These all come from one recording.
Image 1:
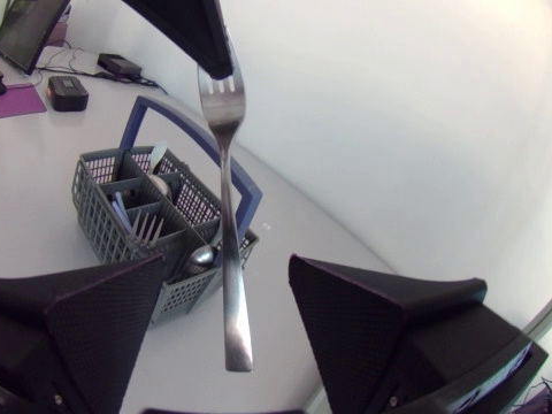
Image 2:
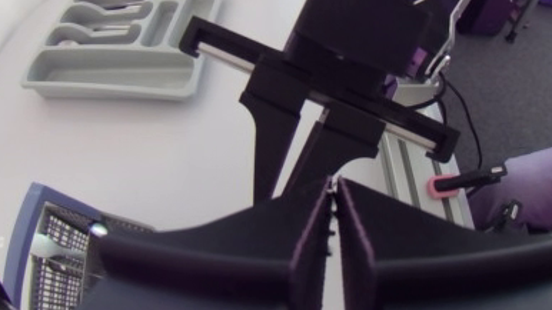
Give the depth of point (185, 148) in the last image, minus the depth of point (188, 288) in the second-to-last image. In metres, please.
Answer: 0.204 m
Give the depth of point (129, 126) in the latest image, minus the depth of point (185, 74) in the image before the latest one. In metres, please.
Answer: -0.423 m
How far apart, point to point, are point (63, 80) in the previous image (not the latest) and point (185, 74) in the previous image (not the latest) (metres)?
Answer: about 0.489 m
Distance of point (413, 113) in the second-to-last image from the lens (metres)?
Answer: about 0.619 m
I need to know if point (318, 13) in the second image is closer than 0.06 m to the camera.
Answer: no
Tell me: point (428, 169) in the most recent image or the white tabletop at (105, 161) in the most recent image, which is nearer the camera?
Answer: point (428, 169) in the most recent image
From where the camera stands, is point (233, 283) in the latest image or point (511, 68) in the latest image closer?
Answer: point (233, 283) in the latest image
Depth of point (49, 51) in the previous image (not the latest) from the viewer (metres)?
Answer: about 0.756 m
